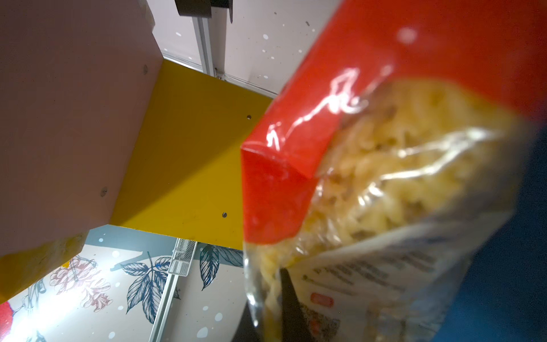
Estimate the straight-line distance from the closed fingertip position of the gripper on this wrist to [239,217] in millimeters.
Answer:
165

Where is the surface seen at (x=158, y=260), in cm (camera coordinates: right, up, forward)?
(-35.0, -26.6, 58.8)

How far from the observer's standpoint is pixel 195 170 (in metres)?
0.245

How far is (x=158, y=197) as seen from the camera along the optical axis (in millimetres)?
233

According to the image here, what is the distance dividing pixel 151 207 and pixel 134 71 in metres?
0.141

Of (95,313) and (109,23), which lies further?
(95,313)

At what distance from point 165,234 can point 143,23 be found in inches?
8.46

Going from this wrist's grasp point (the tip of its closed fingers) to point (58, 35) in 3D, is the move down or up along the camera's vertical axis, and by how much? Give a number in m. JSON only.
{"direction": "up", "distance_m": 0.128}

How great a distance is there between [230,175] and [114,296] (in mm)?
607

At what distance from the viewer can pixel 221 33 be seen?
0.468 meters

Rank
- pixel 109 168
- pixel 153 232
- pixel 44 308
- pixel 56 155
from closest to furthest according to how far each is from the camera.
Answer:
pixel 56 155, pixel 109 168, pixel 153 232, pixel 44 308

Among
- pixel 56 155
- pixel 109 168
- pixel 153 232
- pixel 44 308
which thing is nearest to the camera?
pixel 56 155

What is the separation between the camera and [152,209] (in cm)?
23.0

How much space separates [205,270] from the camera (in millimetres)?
615

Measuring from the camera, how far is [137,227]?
22.5 centimetres

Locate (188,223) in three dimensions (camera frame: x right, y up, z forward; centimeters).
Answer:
(-10.5, -6.5, 23.8)

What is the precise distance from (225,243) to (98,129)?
173 millimetres

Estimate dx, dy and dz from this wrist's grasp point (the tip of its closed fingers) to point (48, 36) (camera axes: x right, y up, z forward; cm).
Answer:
(-13.2, 12.4, 1.9)

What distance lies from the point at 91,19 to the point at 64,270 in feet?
2.299

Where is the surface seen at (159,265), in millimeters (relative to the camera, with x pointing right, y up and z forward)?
(-345, -280, 588)

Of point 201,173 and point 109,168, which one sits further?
point 201,173

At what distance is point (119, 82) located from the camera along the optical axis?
181mm

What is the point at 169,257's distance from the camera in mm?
596

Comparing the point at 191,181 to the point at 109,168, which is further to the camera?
the point at 191,181

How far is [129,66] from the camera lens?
189mm

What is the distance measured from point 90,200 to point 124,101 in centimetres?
9.5
